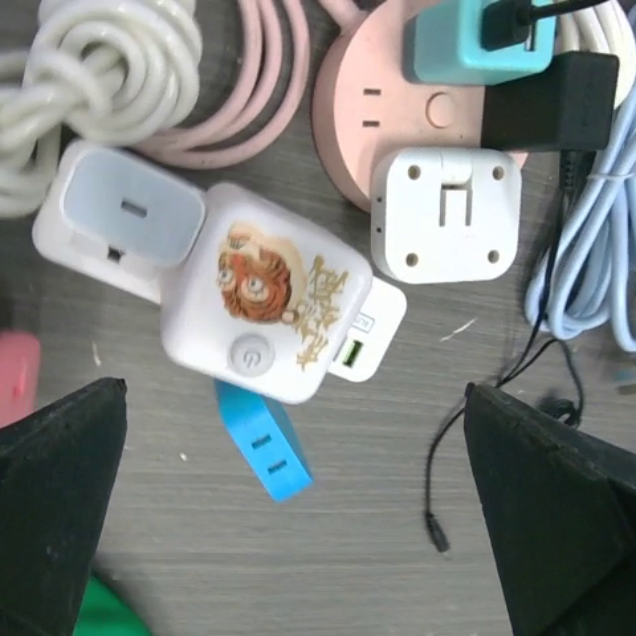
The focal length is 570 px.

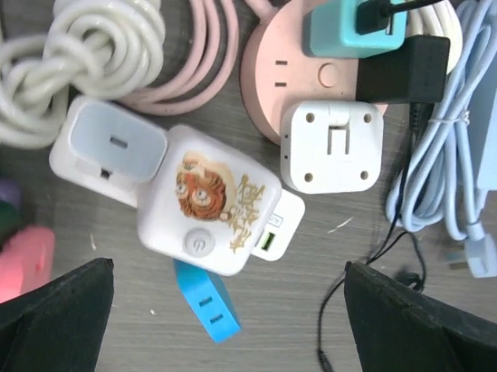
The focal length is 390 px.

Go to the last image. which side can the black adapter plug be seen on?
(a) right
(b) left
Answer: (a) right
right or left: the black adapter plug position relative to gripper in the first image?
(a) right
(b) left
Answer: (a) right
